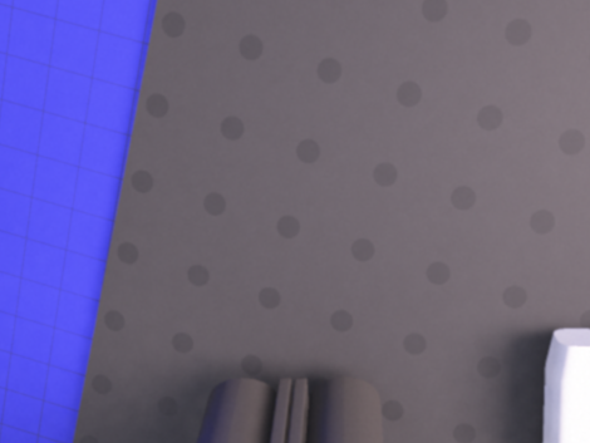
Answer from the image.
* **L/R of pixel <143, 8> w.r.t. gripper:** left
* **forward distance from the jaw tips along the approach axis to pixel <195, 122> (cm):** 2.4
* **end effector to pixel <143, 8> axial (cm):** 3.4
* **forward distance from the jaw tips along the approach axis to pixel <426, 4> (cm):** 2.6
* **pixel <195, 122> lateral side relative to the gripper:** left
